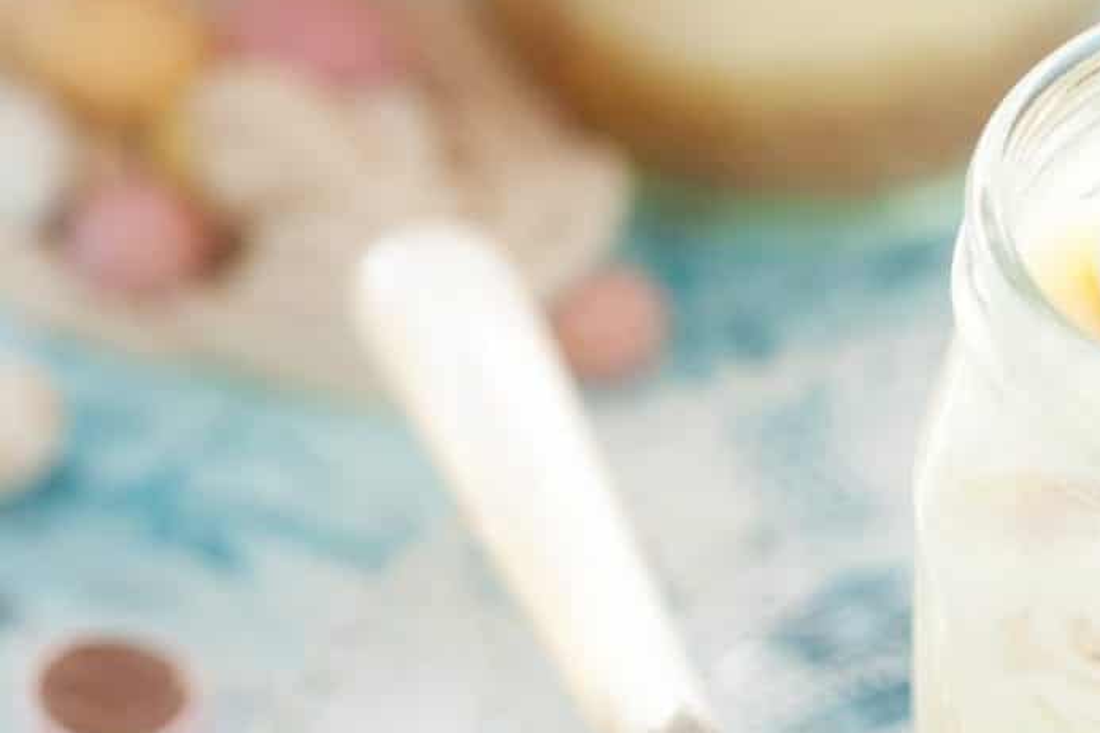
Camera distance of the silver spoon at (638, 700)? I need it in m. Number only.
0.445
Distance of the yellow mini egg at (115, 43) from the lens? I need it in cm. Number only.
54.8
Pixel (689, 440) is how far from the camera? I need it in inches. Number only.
19.5
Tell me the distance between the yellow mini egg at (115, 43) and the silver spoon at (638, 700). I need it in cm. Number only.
13.7
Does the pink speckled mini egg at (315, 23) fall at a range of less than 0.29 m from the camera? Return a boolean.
False
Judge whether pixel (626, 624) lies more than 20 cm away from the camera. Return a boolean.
True
